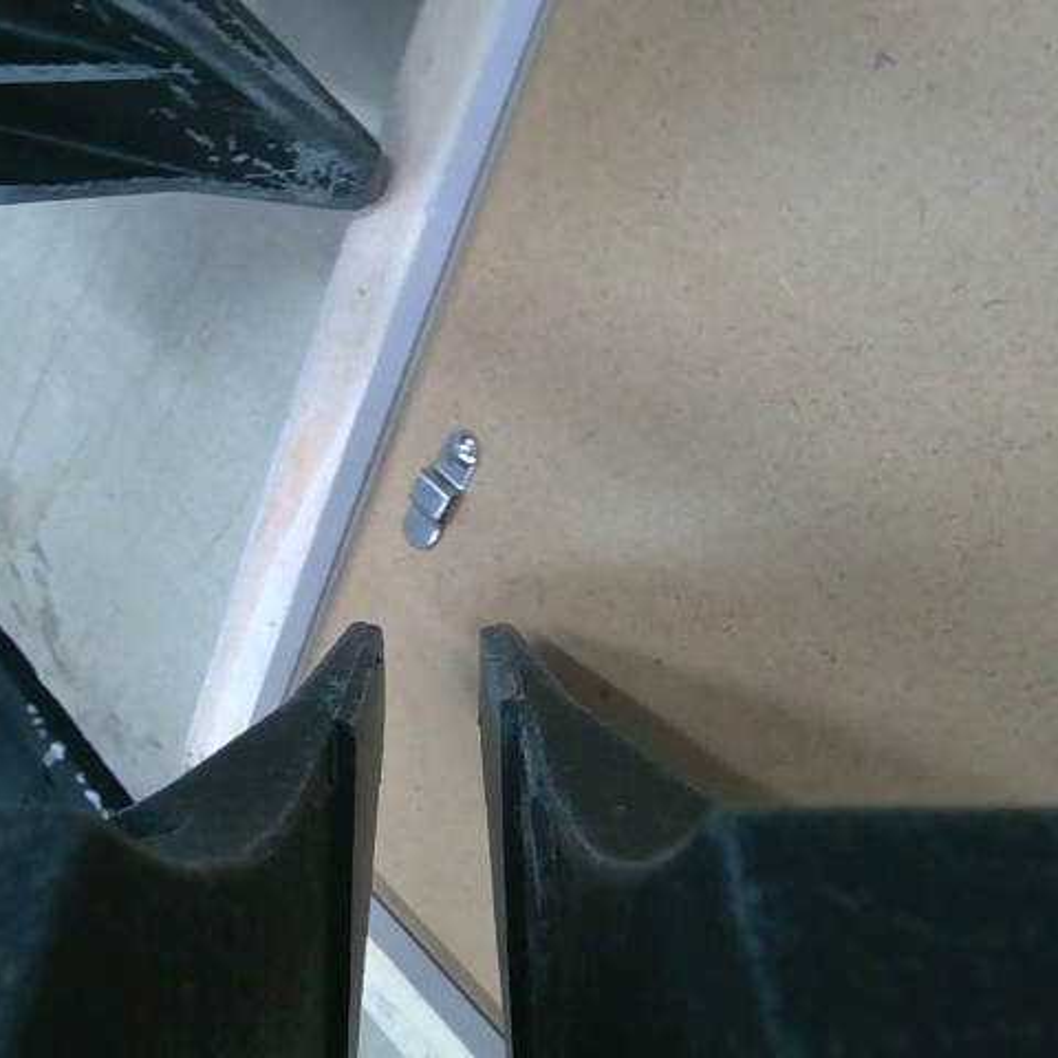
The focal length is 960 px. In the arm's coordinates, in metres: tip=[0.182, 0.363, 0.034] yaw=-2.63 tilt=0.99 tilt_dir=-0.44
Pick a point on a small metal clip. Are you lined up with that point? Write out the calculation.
Small metal clip: at (439, 486)
Where the gripper would land if lowered straight down: (496, 624)
Gap right in the image ≈ -0.009 m
Gap up in the image ≈ 0.022 m
Image right, in the arm's axes = (cos(yaw), sin(yaw)) = (cos(-2.63), sin(-2.63)) = (-0.872, -0.490)
Image up, in the arm's axes = (-sin(yaw), cos(yaw)) = (0.490, -0.872)
Move = gap right · image right + gap up · image up = -0.009 · (-0.872, -0.490) + 0.022 · (0.490, -0.872) = (0.019, -0.015) m
Target = tip + move = (0.182, 0.363) + (0.019, -0.015) = (0.201, 0.348) m
Length of the move = √(0.019² + (-0.015)²) = 0.024 m
Lined up (within 0.02 m)? 0.024 ≥ 0.02, so no
